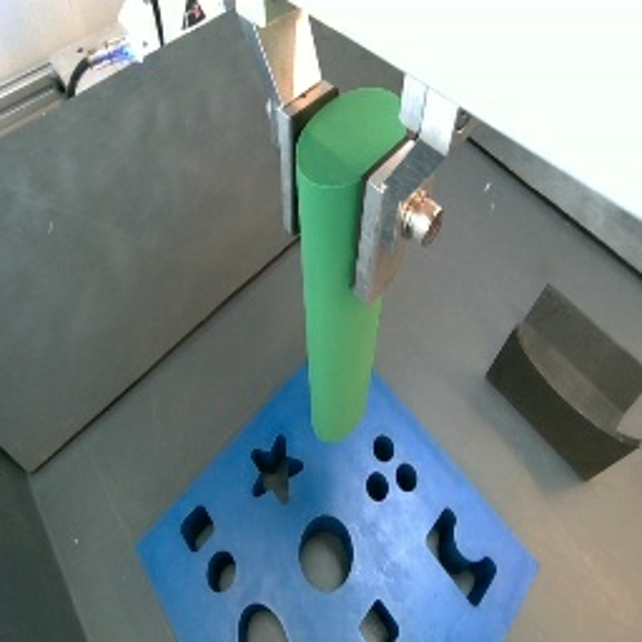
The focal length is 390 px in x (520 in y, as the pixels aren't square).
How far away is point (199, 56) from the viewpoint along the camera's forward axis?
1.383ft

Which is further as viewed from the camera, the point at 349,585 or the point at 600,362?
the point at 600,362

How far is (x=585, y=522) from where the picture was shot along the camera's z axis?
364mm

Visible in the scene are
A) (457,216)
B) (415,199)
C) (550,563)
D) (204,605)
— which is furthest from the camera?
(457,216)

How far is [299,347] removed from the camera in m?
0.442

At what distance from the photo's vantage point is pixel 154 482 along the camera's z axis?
37.8 cm

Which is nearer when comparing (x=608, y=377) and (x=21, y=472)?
(x=21, y=472)

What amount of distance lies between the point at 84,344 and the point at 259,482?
207 millimetres

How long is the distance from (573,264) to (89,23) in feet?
2.564

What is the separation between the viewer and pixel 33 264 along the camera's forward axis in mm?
363

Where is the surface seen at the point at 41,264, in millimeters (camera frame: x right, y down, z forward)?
(-256, -42, 365)

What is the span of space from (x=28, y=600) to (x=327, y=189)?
348mm

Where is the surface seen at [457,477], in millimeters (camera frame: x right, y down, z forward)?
(122, 98, 332)

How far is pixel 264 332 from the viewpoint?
44.9 cm

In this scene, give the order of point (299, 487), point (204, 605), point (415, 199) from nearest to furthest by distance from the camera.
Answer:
point (415, 199)
point (204, 605)
point (299, 487)

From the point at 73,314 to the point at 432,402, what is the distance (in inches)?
14.49

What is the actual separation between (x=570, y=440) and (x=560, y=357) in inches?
3.26

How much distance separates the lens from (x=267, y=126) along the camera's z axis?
18.19 inches

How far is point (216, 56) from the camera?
0.430 meters

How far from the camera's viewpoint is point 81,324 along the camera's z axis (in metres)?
0.385

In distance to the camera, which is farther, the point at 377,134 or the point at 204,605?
the point at 204,605

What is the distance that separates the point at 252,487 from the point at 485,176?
0.457m

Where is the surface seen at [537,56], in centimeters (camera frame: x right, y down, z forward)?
(3.7, -3.3, 6.4)
